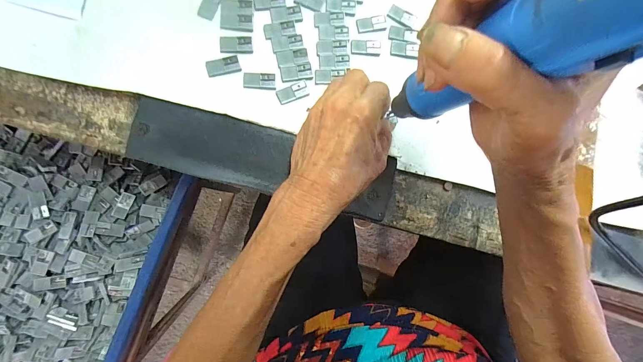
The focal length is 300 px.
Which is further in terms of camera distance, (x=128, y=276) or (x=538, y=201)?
(x=128, y=276)

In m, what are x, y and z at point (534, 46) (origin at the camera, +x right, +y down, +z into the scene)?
(0.074, -0.046, 0.103)

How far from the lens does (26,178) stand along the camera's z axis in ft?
1.030

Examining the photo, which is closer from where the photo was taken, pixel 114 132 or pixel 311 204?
pixel 311 204

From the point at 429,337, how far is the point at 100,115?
0.347 meters

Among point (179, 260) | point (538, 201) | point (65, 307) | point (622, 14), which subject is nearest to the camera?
point (622, 14)

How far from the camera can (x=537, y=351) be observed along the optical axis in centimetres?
22.1

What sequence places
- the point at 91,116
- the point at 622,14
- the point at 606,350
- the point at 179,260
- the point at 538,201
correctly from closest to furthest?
the point at 622,14 < the point at 538,201 < the point at 606,350 < the point at 91,116 < the point at 179,260

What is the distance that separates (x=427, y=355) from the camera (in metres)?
0.249

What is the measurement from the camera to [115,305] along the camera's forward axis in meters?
0.338

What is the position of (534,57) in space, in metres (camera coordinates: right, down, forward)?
(0.075, -0.043, 0.105)

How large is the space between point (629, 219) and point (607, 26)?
1.074 ft

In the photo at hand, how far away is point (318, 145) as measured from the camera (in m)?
0.207

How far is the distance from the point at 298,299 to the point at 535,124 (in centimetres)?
27.1

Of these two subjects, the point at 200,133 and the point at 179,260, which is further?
the point at 179,260

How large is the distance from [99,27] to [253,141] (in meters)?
0.152

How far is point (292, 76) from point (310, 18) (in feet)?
0.188

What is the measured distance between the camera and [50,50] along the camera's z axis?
0.230 meters

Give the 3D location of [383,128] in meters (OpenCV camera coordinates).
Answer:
(0.051, -0.043, 0.245)

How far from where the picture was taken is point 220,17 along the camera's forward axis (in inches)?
10.07

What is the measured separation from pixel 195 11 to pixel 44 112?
0.141m

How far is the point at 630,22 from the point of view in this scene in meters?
0.077

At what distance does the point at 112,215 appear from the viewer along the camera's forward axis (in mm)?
328
